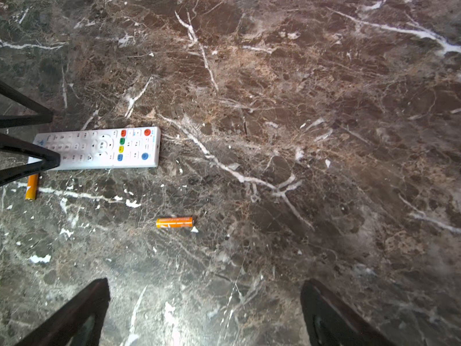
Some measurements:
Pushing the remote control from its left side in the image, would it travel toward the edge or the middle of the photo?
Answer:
The middle
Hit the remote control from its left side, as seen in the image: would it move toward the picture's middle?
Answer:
Yes
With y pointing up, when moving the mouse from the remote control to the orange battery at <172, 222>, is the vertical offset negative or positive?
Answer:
Negative
